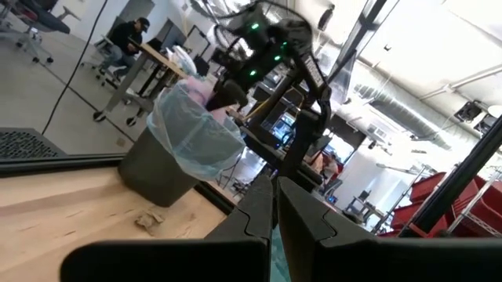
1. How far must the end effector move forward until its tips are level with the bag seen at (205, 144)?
39.0 centimeters
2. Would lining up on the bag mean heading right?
no
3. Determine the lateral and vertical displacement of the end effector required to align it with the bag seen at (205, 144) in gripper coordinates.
10.9 centimeters to the left, then 12.4 centimeters down
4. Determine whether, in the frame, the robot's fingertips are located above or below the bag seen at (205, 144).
below
